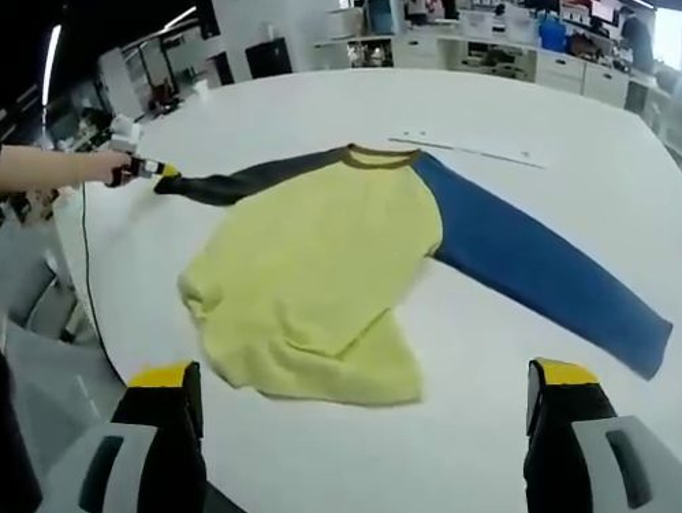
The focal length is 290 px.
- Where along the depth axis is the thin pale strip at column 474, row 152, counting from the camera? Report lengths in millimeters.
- ~430 millimeters.
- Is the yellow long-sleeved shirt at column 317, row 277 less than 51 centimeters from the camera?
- Yes.
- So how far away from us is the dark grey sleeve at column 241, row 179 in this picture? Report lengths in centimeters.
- ~48.6 centimeters.
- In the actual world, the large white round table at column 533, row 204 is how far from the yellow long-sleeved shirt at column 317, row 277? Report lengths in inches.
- ~11.8 inches.
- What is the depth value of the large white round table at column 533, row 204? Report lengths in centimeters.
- ~32.5 centimeters.
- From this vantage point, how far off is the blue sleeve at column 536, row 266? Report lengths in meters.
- ~0.263 meters.
